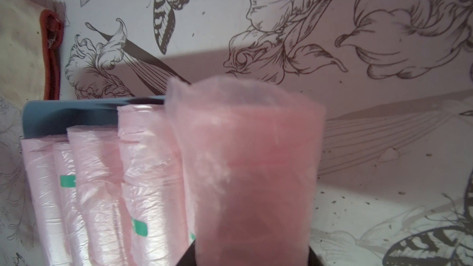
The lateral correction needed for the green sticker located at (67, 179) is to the left.
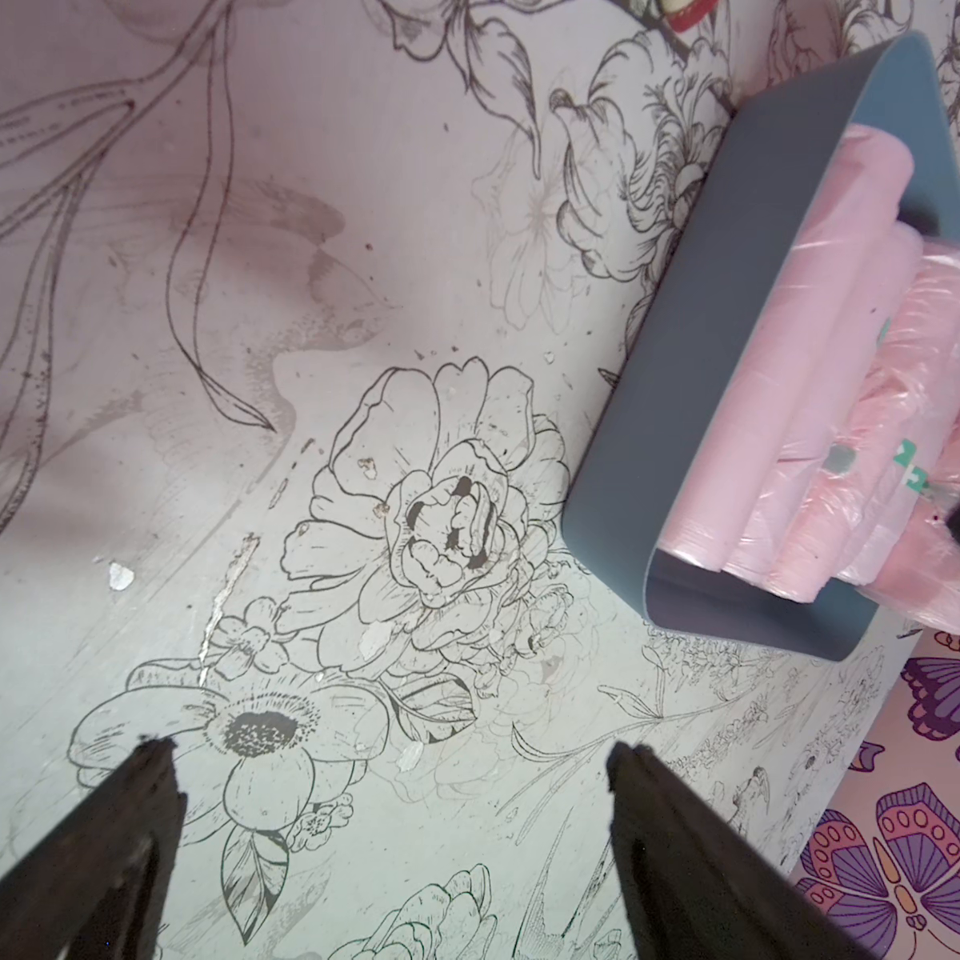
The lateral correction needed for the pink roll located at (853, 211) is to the right.
